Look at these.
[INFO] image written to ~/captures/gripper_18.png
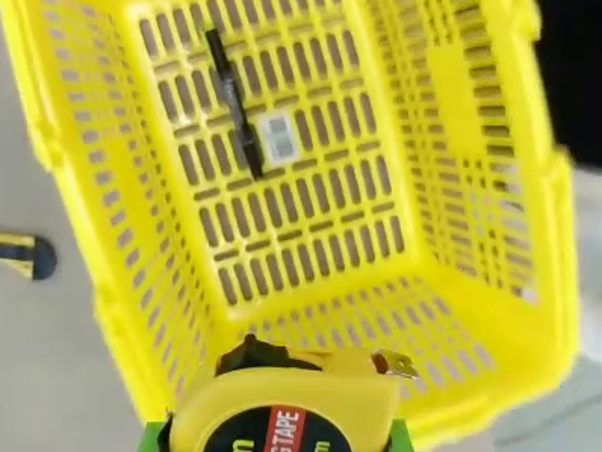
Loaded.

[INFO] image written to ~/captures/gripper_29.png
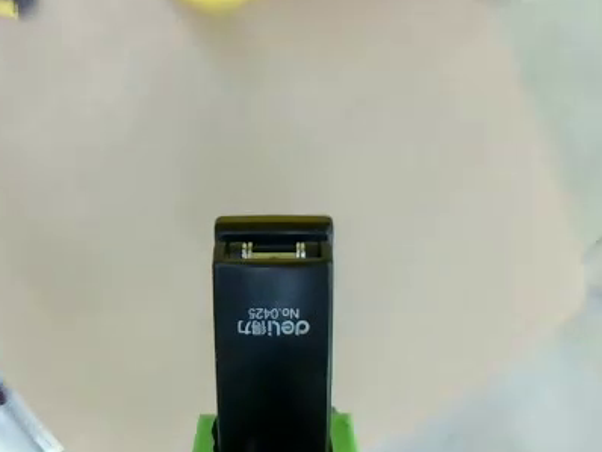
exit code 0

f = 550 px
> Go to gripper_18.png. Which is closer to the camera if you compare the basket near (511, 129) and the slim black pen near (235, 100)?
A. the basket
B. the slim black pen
A
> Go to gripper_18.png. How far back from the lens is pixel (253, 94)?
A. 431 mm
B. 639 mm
A
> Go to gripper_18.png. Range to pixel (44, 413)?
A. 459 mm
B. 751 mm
A
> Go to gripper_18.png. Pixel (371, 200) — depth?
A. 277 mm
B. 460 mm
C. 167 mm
B
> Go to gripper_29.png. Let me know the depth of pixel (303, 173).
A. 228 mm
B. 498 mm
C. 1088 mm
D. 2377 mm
B
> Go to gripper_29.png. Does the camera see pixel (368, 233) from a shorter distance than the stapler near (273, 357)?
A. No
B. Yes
A
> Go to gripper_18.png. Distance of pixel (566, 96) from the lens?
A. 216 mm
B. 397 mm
B
